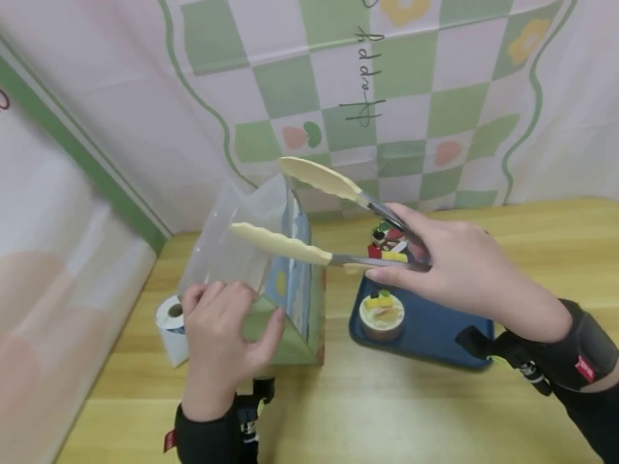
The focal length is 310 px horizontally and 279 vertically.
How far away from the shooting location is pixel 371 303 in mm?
469

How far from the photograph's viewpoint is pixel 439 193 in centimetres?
63.7

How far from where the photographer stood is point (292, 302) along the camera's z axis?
0.359m

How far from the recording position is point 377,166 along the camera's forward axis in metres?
0.578

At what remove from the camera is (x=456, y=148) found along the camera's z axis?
1.766ft

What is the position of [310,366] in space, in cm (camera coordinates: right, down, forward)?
(0.3, 24.0, 49.3)

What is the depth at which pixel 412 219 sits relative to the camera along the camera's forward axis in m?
0.278

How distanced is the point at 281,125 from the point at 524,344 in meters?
0.457

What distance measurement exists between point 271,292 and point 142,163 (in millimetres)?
469

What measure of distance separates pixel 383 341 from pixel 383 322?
68 millimetres

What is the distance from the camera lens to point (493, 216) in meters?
0.635

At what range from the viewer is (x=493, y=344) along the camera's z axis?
10.67 inches

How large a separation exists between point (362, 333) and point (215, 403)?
280 millimetres

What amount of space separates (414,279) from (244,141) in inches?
16.34

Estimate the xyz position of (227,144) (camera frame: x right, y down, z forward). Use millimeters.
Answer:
(-145, -173, 552)

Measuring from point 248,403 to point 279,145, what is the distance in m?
0.428

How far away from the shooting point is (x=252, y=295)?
28.7 centimetres

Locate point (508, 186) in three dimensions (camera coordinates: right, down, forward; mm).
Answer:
(403, -103, 607)
